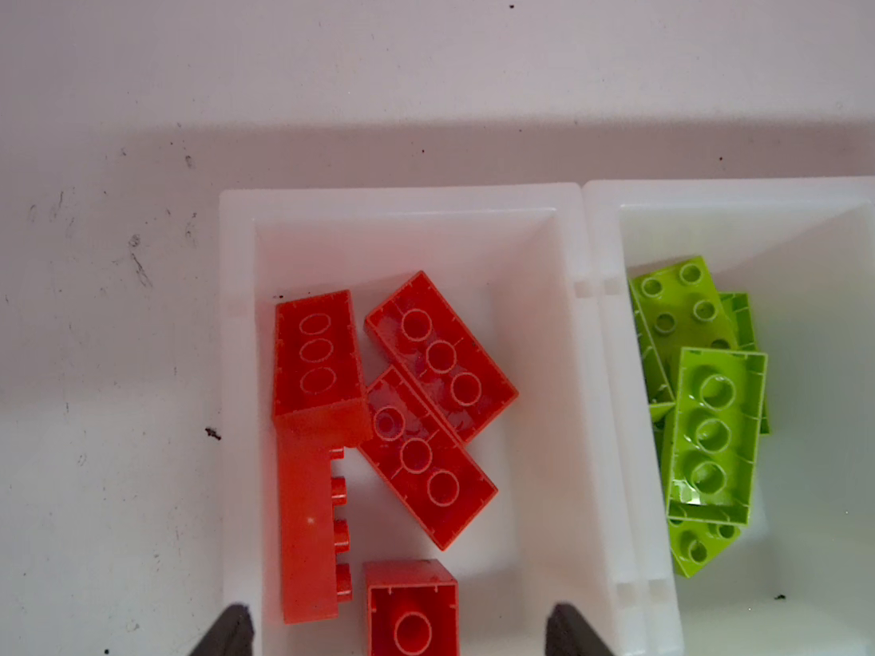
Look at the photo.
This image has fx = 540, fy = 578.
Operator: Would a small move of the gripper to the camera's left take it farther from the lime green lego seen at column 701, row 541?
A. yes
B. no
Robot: A. yes
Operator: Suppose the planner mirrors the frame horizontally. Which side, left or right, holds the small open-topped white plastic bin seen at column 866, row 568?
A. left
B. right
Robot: A. left
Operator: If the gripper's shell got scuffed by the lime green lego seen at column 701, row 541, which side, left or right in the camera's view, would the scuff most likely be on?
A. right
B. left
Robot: A. right
